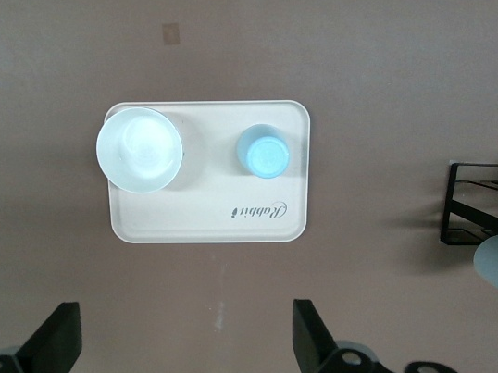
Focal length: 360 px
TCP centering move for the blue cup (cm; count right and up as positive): [7, 6]
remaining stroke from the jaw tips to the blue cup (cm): 30
